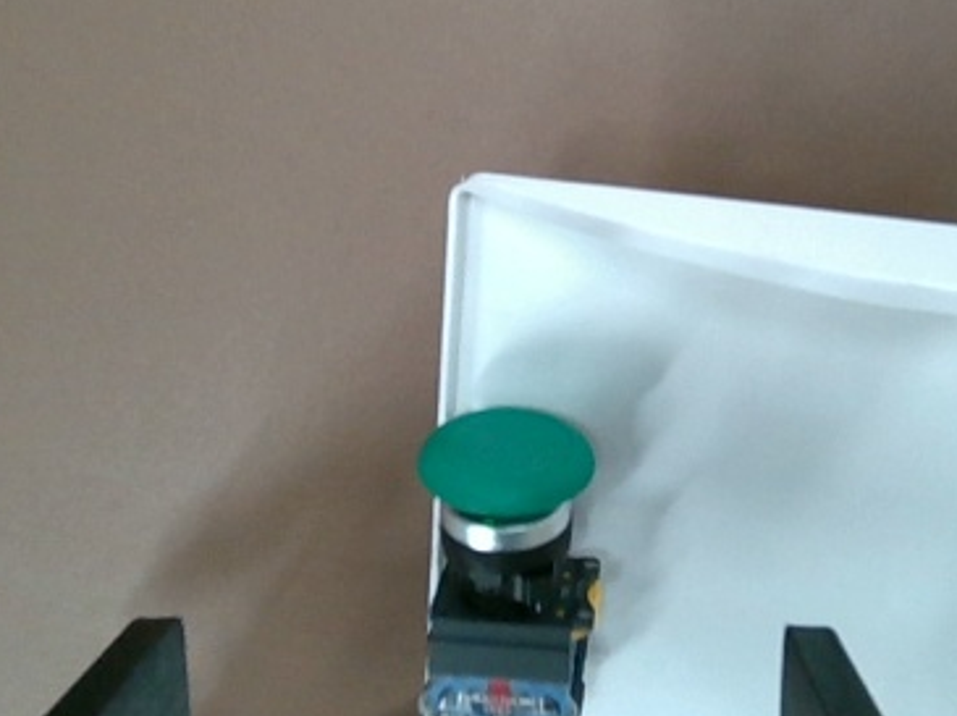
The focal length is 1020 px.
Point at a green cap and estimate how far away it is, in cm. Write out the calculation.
Pixel: (496, 462)
Edges: (418, 465), (593, 465)
Apparent span = 593 - 418 = 175 px
Actual span ≈ 4.2 cm
Depth = focal length × actual span / apparent span = 1020 × 4.2 / 175 = 24.5 cm
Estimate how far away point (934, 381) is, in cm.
24.3
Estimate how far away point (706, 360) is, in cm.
25.2
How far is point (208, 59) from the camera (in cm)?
30.4
